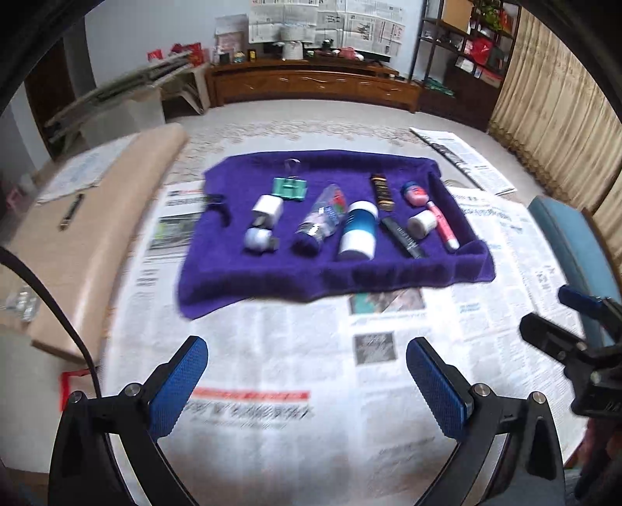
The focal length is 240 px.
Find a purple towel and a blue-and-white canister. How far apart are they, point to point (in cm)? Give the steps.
Purple towel: pixel (221, 274), depth ≈ 21.0 cm
Blue-and-white canister: pixel (357, 245), depth ≈ 23.1 cm
Difference across the image ≈ 13.1 cm
Depth difference = 23.1 − 21.0 = 2.1 cm
Straight-line distance = √(difference across the image² + depth difference²) = √(13.1² + 2.1²) = 13.3 cm
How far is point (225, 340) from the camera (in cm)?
21.2
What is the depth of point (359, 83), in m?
1.507
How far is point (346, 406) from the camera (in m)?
0.184
